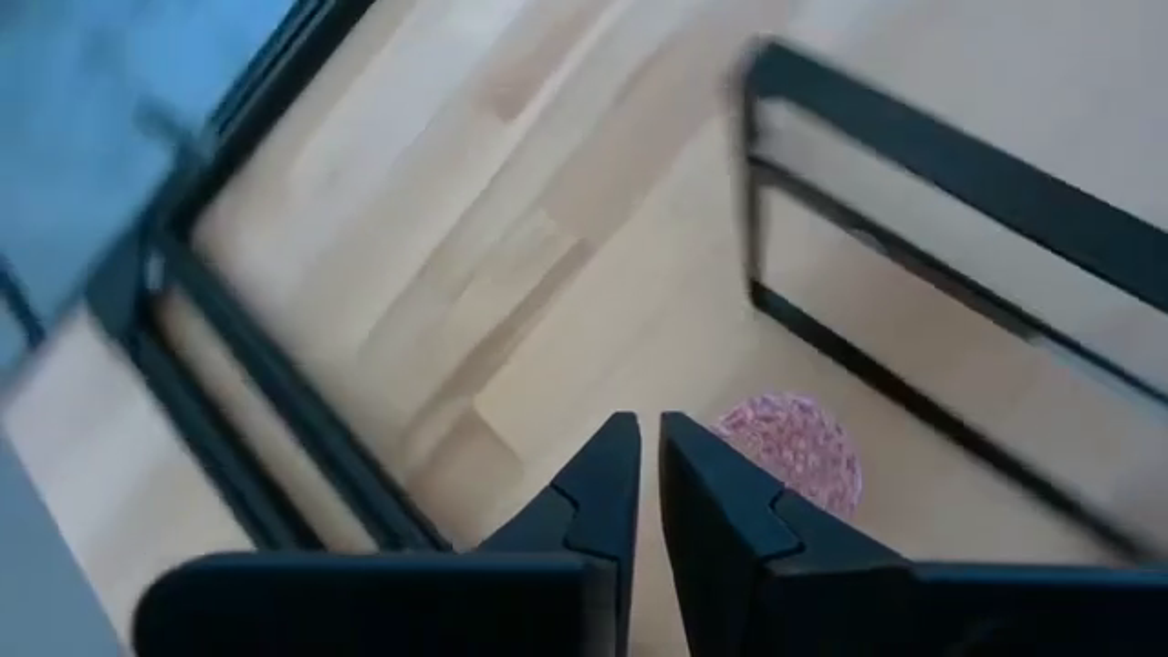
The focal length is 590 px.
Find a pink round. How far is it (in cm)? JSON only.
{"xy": [787, 448], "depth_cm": 22.8}
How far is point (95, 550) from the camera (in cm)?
37.4
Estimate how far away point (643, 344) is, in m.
0.30
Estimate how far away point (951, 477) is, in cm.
24.8
